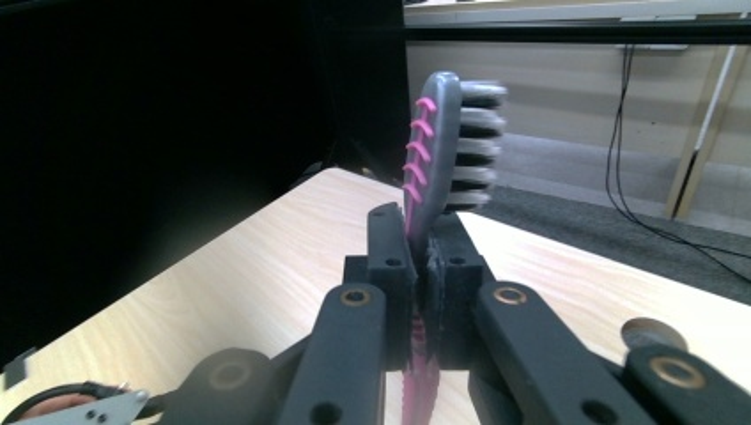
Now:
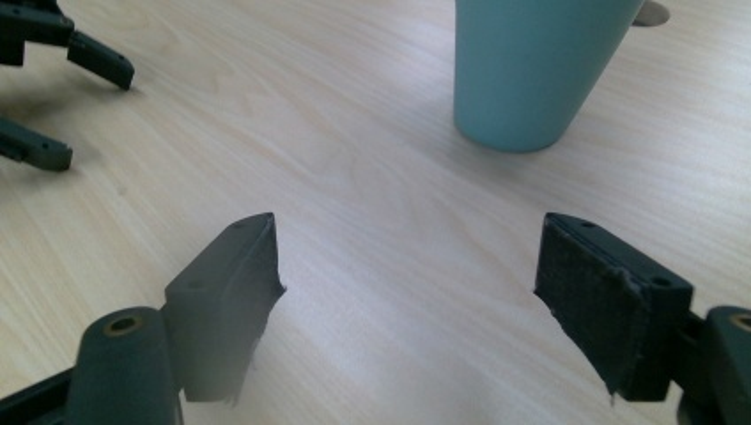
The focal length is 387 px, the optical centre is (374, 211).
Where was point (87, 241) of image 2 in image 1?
out of view
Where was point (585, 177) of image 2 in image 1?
out of view
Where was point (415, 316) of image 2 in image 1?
out of view
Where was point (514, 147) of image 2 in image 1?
out of view
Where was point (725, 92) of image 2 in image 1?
out of view
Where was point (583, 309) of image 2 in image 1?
on the gripper
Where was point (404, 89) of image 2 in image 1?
out of view
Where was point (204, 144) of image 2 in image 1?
out of view
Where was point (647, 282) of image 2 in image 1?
on the gripper
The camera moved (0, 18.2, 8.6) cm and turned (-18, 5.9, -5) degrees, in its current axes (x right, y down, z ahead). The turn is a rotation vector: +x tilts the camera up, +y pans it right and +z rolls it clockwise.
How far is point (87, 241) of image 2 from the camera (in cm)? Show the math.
Match in image 1: out of view, so can't triangulate
Estimated depth ≈ 19.9 cm
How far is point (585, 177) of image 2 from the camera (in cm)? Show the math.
Match in image 1: out of view, so can't triangulate
Estimated depth ≈ 20.8 cm
